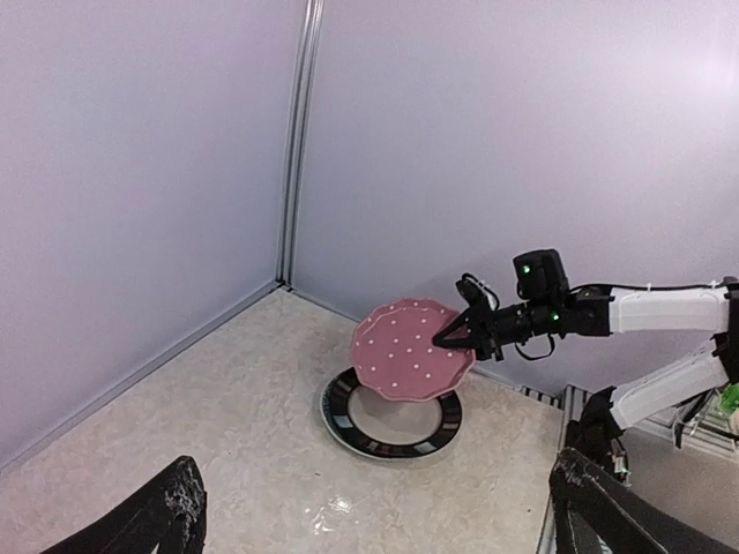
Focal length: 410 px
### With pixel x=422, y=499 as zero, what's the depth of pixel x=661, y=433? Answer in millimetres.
That's about 149 millimetres.

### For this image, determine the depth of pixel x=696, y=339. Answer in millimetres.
631 millimetres.

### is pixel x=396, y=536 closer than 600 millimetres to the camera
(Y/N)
Y.

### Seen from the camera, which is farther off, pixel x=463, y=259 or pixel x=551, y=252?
That would be pixel x=463, y=259.

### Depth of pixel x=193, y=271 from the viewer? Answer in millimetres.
Approximately 732 millimetres.

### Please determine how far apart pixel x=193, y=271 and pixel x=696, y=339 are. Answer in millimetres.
Roughly 1008 millimetres.

